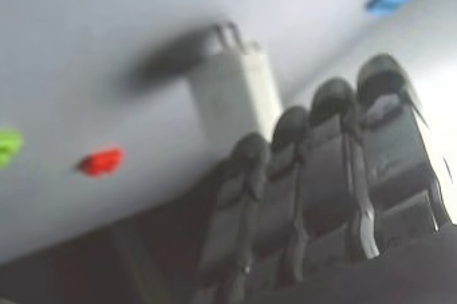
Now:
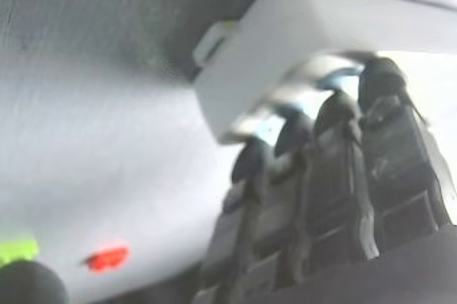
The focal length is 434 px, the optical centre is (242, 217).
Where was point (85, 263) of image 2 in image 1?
[78, 168]
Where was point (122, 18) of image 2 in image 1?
out of view
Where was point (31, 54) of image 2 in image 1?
out of view
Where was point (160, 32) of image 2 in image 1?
out of view
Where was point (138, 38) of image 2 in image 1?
out of view
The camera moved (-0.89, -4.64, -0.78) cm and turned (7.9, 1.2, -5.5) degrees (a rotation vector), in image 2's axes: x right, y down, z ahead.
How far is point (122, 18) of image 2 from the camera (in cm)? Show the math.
In image 1: out of view, so can't triangulate
Depth by eye: about 13.7 cm
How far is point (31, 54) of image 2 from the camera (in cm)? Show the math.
In image 1: out of view, so can't triangulate
Depth by eye: about 13.4 cm
